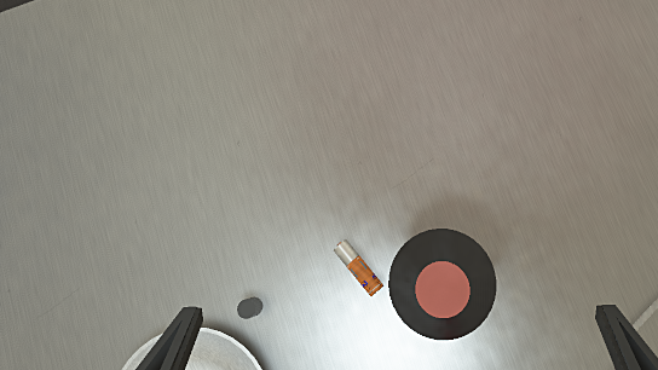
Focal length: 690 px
How far apart are the fingertips and the bottle?
about 21 cm
Test item: indicate whether the cap is located left or right of the gripper.
left
How far apart are the jaw tips and the battery?
about 41 cm
How far is the spot at (504, 362) from the fingertips, broken down into sideways, up-down and forward-back?
9 cm right, 30 cm down, 29 cm forward
Along the tool's pointing axis, how far past the tip is the cap?
about 31 cm
Along the line the hand is pointing, how far ahead of the fingertips does the spot at (564, 183) lie?
about 37 cm
How far to the side of the end effector does the spot at (564, 183) lie?
15 cm right
